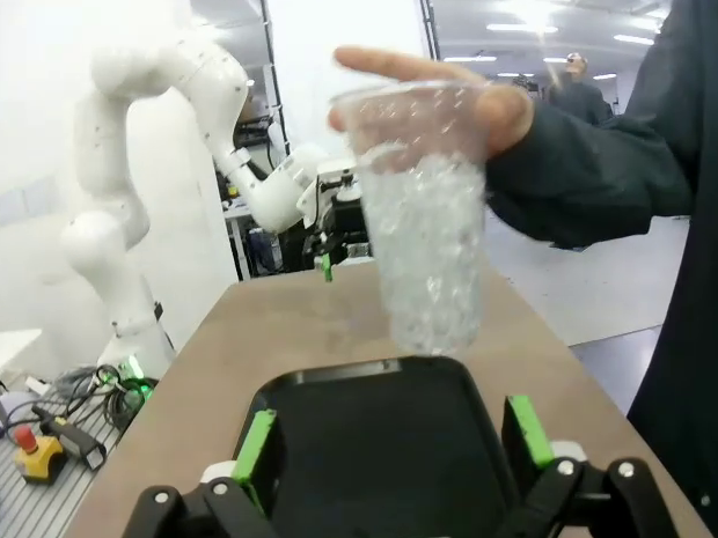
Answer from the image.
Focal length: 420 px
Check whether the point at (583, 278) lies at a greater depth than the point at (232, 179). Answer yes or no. yes
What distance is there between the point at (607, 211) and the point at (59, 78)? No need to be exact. They're about 2187 mm apart.
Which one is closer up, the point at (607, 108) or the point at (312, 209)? Should be the point at (312, 209).
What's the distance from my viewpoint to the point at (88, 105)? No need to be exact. It's 587 mm away.
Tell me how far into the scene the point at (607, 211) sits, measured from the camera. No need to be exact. 307 mm from the camera.
